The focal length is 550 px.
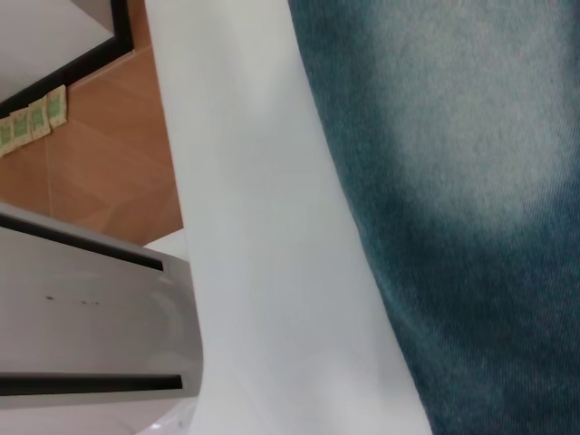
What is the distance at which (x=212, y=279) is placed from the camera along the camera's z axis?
0.923 ft

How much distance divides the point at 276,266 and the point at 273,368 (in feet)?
0.16

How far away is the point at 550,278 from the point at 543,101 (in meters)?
0.08

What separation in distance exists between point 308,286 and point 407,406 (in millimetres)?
68

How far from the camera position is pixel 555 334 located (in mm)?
215

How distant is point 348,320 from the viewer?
0.25 metres

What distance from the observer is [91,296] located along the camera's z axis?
564 millimetres

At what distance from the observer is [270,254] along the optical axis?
0.890ft

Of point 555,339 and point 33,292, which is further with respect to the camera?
point 33,292

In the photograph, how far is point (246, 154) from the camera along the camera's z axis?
0.29 meters

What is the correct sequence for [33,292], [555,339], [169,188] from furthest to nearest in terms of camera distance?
[169,188] > [33,292] > [555,339]

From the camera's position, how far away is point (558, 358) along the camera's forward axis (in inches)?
8.35

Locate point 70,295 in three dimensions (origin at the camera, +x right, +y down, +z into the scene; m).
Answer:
(-0.219, 0.075, 0.536)

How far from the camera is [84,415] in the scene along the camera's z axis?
0.53m

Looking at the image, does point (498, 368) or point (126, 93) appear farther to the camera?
point (126, 93)

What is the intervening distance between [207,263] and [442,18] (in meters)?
0.17

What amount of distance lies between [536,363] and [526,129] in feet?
0.32

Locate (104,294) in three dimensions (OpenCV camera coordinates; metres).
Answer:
(-0.202, 0.080, 0.584)

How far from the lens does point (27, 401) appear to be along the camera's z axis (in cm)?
44.6

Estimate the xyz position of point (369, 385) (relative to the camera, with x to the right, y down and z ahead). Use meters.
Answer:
(0.031, 0.072, 0.237)

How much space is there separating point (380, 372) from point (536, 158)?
11.2 centimetres

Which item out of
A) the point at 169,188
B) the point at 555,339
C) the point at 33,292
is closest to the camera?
the point at 555,339
